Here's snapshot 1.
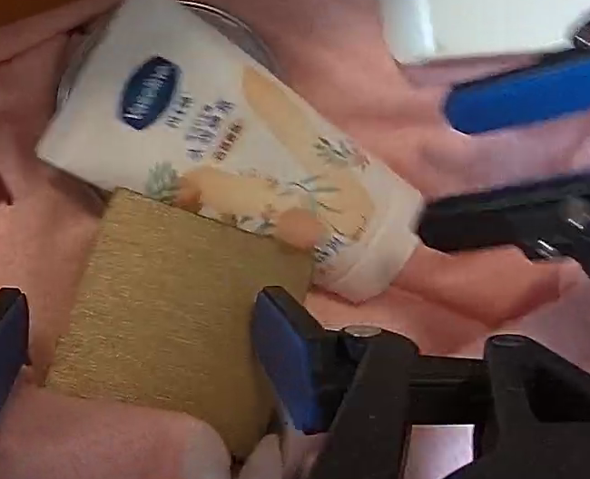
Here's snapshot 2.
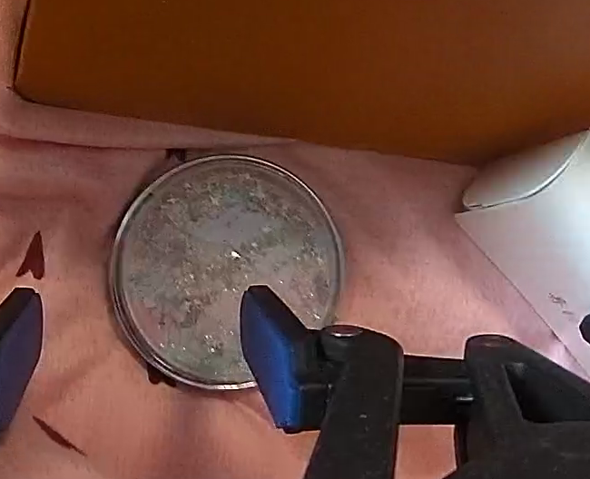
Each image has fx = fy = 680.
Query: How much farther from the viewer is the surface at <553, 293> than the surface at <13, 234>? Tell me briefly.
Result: It's 51 millimetres deeper.
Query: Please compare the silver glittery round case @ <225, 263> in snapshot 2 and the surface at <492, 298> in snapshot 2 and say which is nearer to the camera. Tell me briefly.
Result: Pretty sure it's the silver glittery round case @ <225, 263> in snapshot 2.
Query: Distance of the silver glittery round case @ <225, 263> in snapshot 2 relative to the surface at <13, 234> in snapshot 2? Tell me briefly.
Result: That's roughly 62 millimetres.
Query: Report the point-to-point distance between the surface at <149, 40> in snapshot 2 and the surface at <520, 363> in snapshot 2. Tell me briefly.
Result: Straight line: 105 millimetres.
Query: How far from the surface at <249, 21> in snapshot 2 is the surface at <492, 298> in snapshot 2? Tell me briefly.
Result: roughly 145 millimetres
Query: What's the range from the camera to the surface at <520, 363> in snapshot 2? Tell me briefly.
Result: The camera is 98 millimetres from the surface at <520, 363> in snapshot 2.
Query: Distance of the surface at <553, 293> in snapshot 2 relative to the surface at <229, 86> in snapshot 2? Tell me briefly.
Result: approx 134 millimetres
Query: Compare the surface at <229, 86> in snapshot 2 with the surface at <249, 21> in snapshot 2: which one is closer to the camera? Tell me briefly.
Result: The surface at <249, 21> in snapshot 2 sits closer.
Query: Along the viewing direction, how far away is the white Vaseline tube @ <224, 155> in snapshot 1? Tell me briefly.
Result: Depth: 187 millimetres.
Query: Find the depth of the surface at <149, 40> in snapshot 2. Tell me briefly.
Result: Depth: 147 millimetres.
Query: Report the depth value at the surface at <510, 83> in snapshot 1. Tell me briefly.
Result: The depth is 175 millimetres.
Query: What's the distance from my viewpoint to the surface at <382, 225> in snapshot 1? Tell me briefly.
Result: About 209 millimetres.
